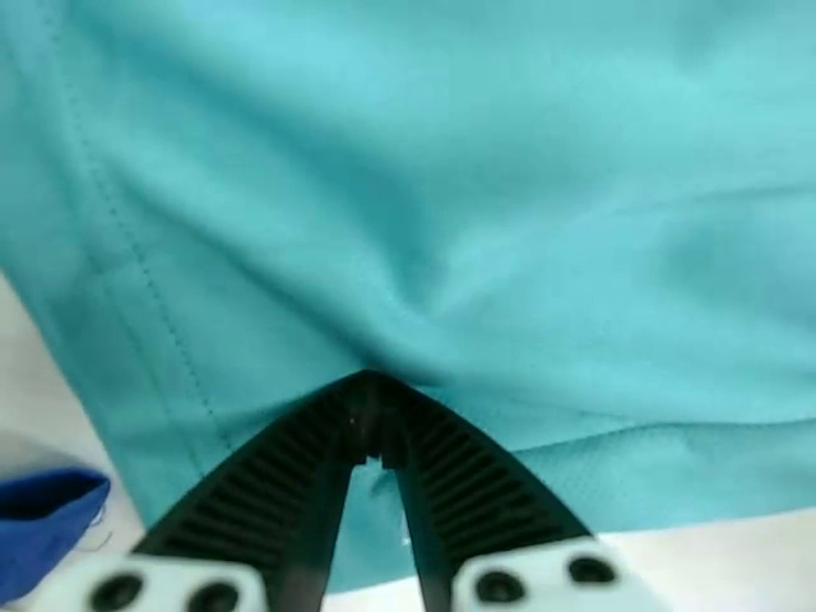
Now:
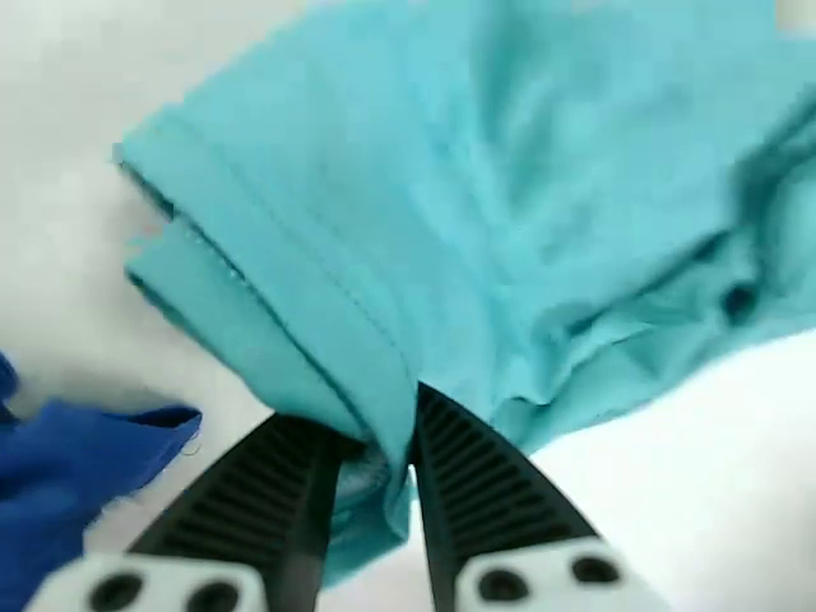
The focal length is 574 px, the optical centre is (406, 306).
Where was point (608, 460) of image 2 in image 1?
[785, 554]
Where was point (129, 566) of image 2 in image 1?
on the gripper
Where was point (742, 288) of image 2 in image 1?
out of view
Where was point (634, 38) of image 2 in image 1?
out of view
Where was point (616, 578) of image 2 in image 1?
on the gripper
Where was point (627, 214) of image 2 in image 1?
out of view
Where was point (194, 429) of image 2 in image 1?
[90, 514]
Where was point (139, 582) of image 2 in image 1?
on the gripper
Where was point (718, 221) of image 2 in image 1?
out of view
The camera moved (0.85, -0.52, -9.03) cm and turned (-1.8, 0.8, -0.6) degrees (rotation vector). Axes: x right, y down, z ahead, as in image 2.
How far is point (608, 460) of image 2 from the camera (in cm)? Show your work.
Same point in image 1: (785, 554)
Lens distortion: small
Without the rotation = (785, 554) rotated by (1.8, -0.8, 0.6) degrees = (766, 535)
Parallax in x = 766 − 608 = 158 px
Pixels from centre = 766 − 406 = 360 px
Depth = (focal length × move right − pixels from centre × move ahead) ÷ parallax = (574 × 0.85 − 360 × (-9.03)) ÷ 158 = (487.9 − (-3250.8)) ÷ 158 = 3738.7 ÷ 158 = 23.7 cm
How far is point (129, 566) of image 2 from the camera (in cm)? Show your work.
Same point in image 1: it moves with the camera, so can't triangulate
Depth ≈ 7.4 cm
